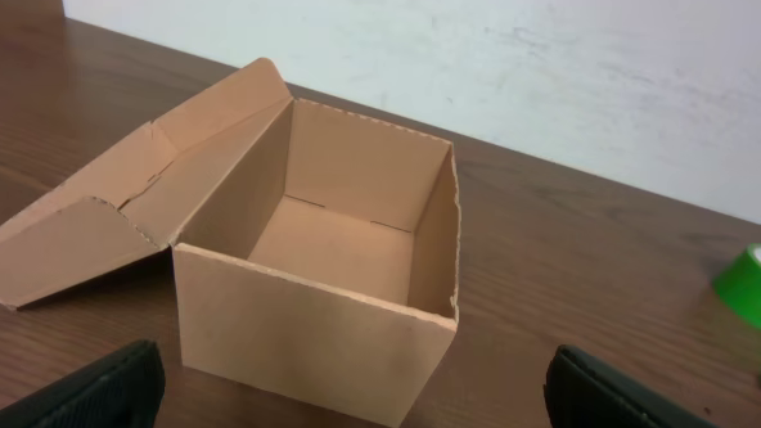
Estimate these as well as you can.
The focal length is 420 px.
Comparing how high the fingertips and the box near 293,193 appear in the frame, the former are lower.
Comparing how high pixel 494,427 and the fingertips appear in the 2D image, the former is lower.
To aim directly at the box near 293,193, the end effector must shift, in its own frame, down.
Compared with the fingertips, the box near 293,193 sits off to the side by 2.2 in to the left.
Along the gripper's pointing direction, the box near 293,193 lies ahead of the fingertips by 11.4 in.
